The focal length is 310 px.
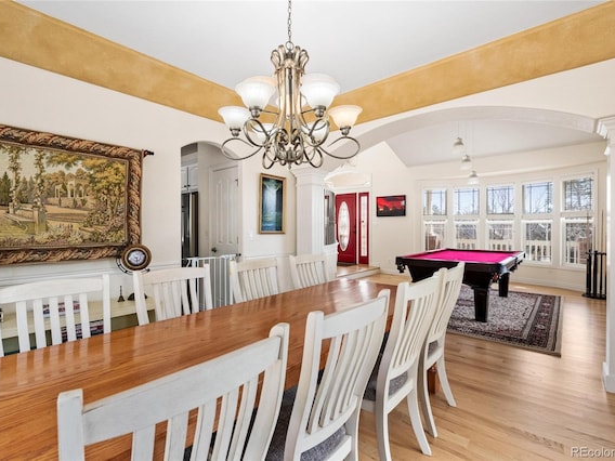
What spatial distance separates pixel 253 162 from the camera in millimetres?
3853

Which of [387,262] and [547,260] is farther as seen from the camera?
[387,262]

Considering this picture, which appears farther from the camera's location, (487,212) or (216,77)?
(487,212)

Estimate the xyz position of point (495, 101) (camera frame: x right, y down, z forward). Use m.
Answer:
(1.64, -1.13, 2.80)

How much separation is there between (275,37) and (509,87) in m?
2.03

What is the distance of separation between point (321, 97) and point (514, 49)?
2.01 m

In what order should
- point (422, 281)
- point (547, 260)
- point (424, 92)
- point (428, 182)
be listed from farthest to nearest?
point (428, 182), point (547, 260), point (424, 92), point (422, 281)

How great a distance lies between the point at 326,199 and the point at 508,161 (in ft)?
12.3

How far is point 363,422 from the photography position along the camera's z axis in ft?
6.50

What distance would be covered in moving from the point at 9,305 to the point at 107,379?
1871 mm

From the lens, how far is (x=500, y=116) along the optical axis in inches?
118

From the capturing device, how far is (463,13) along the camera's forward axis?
2.30 meters

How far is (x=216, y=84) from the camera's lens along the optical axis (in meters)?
3.30

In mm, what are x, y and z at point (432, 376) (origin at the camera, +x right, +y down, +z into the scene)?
(920, 1079, 2347)

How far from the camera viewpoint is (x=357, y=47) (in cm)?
266

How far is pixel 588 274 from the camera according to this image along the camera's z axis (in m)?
5.23

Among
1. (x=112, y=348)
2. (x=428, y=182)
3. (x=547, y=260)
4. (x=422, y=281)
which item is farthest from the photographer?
(x=428, y=182)

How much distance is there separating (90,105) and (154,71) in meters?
0.67

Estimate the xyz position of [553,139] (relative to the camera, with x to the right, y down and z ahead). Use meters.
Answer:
(4.16, -1.55, 5.47)

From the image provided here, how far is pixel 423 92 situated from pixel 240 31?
71.3 inches

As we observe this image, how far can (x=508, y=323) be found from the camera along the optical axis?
385 centimetres

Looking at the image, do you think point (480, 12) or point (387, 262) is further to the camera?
point (387, 262)

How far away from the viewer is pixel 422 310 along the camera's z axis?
151 cm
